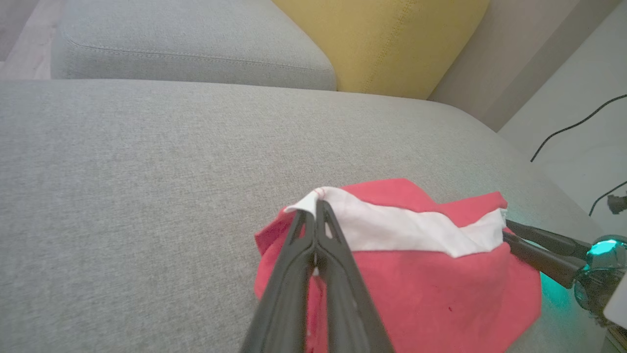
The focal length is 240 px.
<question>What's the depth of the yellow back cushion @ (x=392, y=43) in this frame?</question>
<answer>553 millimeters</answer>
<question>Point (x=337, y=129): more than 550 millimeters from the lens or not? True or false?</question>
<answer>false</answer>
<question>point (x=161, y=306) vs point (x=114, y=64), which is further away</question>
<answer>point (x=114, y=64)</answer>
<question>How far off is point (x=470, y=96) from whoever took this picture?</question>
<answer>688 millimeters</answer>
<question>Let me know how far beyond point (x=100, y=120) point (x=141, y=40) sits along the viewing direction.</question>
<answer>181 millimeters</answer>
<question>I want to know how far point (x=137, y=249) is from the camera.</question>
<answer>140 millimeters</answer>
